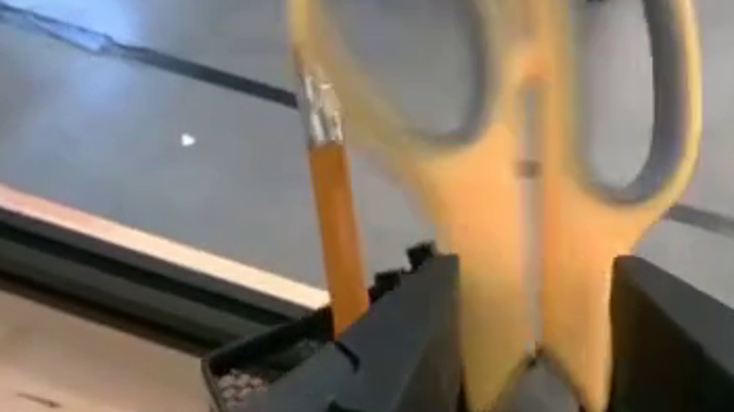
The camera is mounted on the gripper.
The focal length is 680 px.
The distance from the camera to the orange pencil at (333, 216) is 5 inches.
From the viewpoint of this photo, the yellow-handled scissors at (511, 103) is 4 inches away.
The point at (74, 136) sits 72 inches from the camera.
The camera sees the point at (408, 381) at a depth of 3 inches.
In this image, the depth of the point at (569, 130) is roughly 4 inches.
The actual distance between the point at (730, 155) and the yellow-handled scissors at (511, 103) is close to 86 inches.
